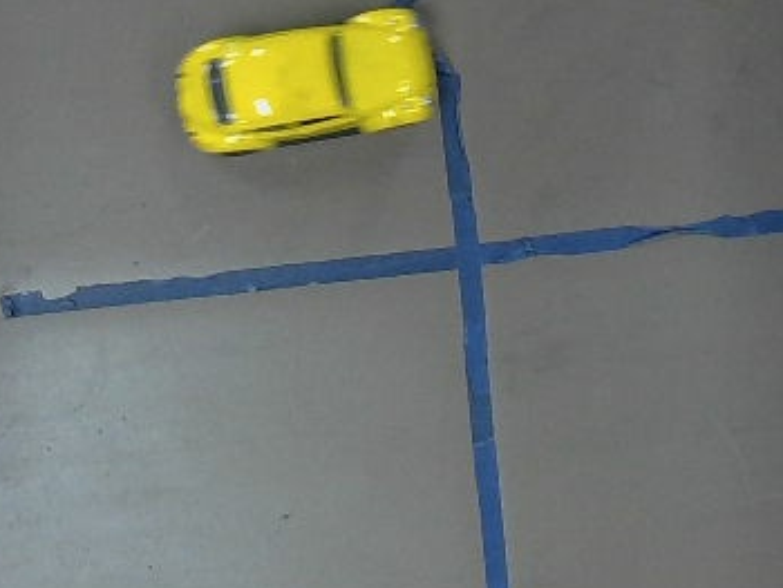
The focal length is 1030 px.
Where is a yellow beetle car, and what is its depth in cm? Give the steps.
Location: (287, 88)
Opposite edges: (180, 107), (433, 59)
Apparent size = √((433 - 180)² + (107 - 59)²) = 258 px
Physical size ≈ 10.8 cm
Depth = focal length · physical size / apparent size = 1030 · 10.8 / 258 = 43.1 cm
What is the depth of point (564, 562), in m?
0.48
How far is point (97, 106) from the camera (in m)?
0.45
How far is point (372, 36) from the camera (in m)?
0.43
